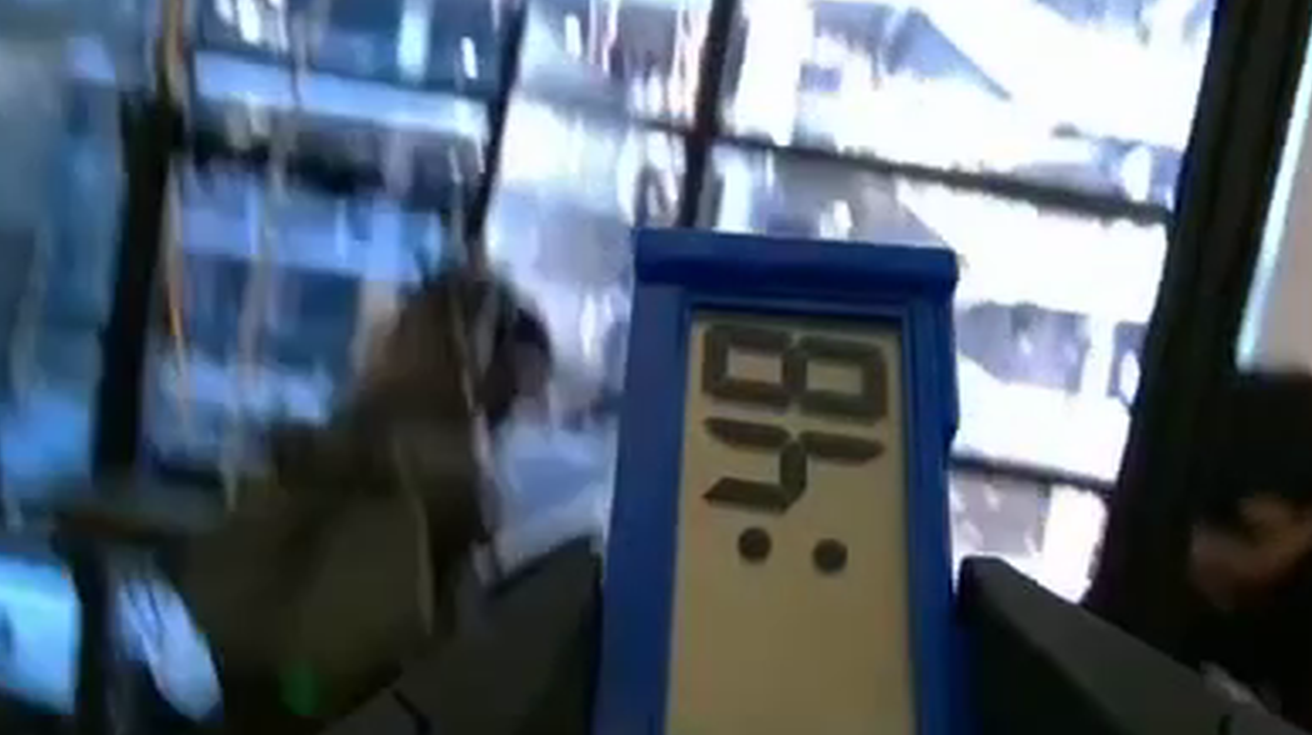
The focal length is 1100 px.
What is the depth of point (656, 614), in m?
0.100
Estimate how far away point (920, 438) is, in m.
0.108
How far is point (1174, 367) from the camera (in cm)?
54.8
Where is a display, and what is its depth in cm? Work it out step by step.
Location: (781, 729)
Endpoints: (613, 531), (948, 555)
Apparent size = sqrt((948 - 613)**2 + (555 - 531)**2) = 336 px
True size ~ 3.1 cm
Depth = focal length * true size / apparent size = 1100 * 3.1 / 336 = 10.1 cm
